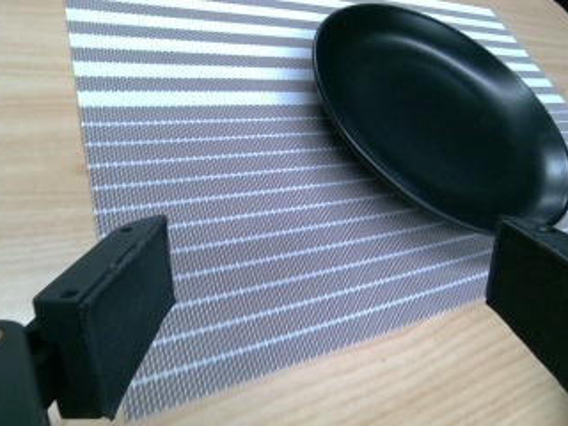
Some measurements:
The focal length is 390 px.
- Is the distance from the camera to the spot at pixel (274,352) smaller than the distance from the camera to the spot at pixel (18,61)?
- yes
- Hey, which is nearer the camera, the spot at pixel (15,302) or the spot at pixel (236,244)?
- the spot at pixel (15,302)
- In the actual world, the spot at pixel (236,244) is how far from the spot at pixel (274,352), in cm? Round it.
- 5 cm
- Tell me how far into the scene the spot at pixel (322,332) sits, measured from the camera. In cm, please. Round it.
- 18 cm
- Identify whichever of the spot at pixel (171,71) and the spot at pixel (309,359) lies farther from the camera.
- the spot at pixel (171,71)
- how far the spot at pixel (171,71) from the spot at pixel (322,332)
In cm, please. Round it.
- 17 cm
